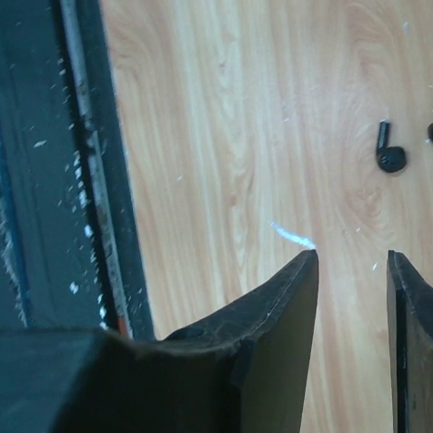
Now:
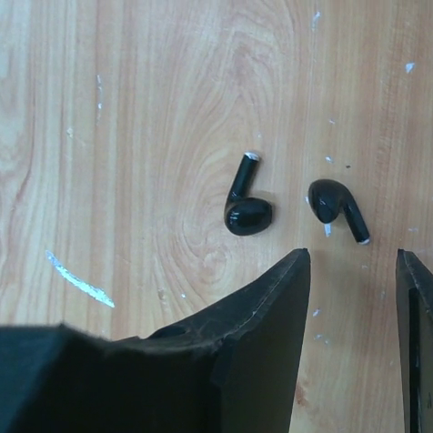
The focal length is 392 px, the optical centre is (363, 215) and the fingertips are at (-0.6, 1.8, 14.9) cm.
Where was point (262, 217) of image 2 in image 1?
[401, 158]
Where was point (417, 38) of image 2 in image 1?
out of view
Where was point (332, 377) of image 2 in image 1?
out of view
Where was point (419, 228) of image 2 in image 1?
out of view
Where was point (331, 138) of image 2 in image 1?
out of view
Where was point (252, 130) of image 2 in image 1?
[381, 106]
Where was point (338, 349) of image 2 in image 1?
out of view
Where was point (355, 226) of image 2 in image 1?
out of view
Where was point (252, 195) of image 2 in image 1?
[390, 148]
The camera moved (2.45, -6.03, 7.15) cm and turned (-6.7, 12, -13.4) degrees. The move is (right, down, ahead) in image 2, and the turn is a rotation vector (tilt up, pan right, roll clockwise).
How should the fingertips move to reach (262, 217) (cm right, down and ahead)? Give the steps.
Match in image 1: (401, 158)
Lens distortion: small
With the camera's turn undone = (401, 158) rotated by (6.7, -12, 13.4) degrees = (337, 112)
Disparity in y = 112 - 217 = -105 px
Pixels from centre = 112 - 215 = -103 px
Depth = (focal length × move down - pixels from centre × move ahead) / disparity = (392 × (-6.03) - (-103) × 7.15) / (-105) = (-2363.76 - (-736.45)) / (-105) = -1627.31 / (-105) = 15.5 cm
Right of the camera = (x - centre x) × depth / focal length = (262 - 363) × 15.5 / 392 = -4.0 cm
Down from the camera = (y - centre y) × depth / focal length = (217 - 215) × 15.5 / 392 = 0.1 cm
Offset = (right, down, depth) - fingertips = (-4.0, 0.1, 15.5) - (-0.6, 1.8, 14.9) = (-3.4, -1.7, 0.6) cm
Between the fingers? no
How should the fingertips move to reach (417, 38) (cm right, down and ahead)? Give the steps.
Match in image 1: out of view, so can't triangulate
Estimated depth ≈ 14.9 cm
Right of the camera = (x - centre x) × depth / focal length = (417 - 363) × 14.9 / 392 = 2.1 cm
Down from the camera = (y - centre y) × depth / focal length = (38 - 215) × 14.9 / 392 = -6.7 cm
Offset = (right, down, depth) - fingertips = (2.1, -6.7, 14.9) - (-0.6, 1.8, 14.9) = (2.7, -8.5, 0.0) cm
Between the fingers? no
